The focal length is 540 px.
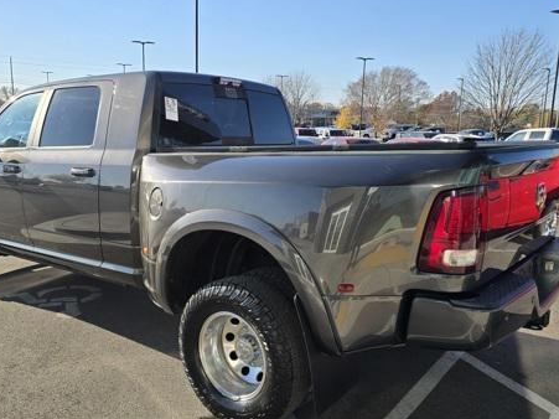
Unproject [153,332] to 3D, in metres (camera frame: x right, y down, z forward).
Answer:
(-1.02, 1.00, 4.30)

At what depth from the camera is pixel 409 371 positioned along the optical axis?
12.4 ft

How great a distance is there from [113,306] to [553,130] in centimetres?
2044

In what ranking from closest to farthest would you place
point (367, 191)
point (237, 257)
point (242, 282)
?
point (367, 191)
point (242, 282)
point (237, 257)

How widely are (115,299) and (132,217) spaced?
188cm

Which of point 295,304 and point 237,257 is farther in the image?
point 237,257

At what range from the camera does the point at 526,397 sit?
137 inches

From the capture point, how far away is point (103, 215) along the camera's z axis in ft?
12.0

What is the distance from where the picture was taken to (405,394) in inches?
136

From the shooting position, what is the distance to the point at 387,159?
2448 millimetres

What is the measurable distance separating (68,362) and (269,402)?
1718 mm

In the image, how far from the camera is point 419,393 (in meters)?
3.49

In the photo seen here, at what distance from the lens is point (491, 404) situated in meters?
3.37

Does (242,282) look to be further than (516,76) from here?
No

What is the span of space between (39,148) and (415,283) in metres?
3.15

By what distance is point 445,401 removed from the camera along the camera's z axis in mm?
3399

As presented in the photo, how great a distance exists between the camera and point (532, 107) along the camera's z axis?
42027 mm

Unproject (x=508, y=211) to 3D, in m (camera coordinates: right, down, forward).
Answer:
(1.10, 0.01, 2.68)

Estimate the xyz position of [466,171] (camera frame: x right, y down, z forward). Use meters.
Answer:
(0.78, -0.16, 2.32)

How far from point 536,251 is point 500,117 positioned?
36597 millimetres

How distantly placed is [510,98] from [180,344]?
37.7 m

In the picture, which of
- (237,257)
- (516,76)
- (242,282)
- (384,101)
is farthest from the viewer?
(384,101)

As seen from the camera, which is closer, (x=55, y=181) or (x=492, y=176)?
(x=492, y=176)
